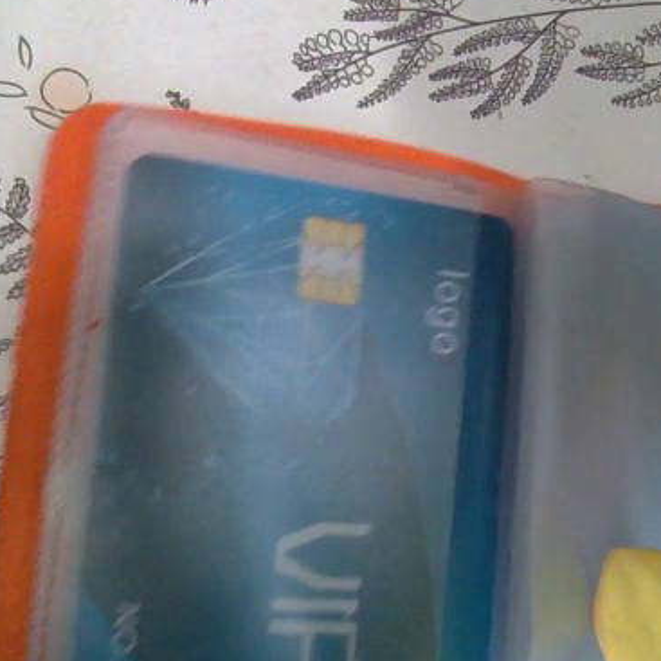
Question: Check whether the card holder at <47, 440> lies right of the TCP. Reply YES or NO.
Answer: NO.

Question: Tell me the distance from the camera to the card holder at <47, 440>.
Answer: 86 millimetres.

Question: From the end effector's own viewpoint, up or down to point at the card holder at <47, 440>?
Answer: Move the hand up.

